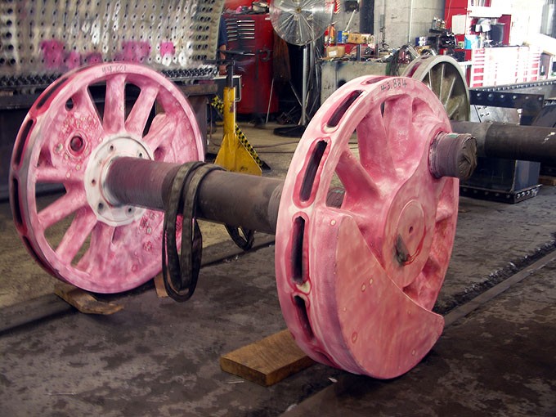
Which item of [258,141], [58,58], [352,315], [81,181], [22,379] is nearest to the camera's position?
[352,315]

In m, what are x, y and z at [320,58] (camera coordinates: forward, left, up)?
(8.20, -0.55, 1.97)

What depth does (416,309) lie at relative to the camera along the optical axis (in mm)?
2016

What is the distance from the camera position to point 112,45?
393cm

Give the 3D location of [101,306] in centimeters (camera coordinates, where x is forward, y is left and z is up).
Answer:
(267, 75, -42)

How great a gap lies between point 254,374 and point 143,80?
1414 millimetres

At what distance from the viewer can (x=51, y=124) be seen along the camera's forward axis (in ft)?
8.06

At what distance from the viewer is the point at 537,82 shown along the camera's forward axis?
6273mm

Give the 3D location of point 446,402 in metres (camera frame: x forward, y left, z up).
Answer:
(1.95, -0.53, -0.61)

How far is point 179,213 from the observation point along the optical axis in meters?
2.28

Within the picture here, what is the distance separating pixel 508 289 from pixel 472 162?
3.53ft

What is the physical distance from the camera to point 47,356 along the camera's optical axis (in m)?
2.28

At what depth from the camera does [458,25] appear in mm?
7328

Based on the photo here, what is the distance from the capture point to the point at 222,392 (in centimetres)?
203

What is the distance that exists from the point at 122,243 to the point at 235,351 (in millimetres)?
843

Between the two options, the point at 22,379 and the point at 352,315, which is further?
the point at 22,379

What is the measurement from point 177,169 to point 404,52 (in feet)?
16.2

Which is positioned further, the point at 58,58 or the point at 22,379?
the point at 58,58

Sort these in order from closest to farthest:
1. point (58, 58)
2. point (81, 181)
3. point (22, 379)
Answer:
point (22, 379) → point (81, 181) → point (58, 58)

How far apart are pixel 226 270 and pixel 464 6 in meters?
5.88

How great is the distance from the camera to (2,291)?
290 centimetres

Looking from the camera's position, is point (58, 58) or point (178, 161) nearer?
point (178, 161)

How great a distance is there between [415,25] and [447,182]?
655 centimetres
